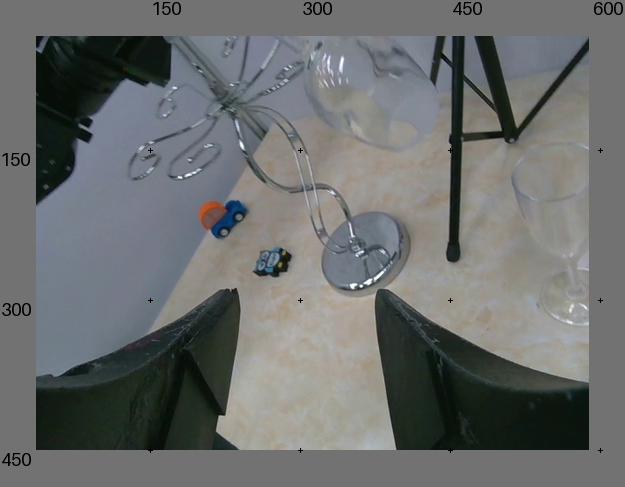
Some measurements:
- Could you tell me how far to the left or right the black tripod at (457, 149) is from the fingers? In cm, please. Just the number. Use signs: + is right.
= 17.2
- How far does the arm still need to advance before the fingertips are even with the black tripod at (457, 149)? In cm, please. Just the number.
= 28.6
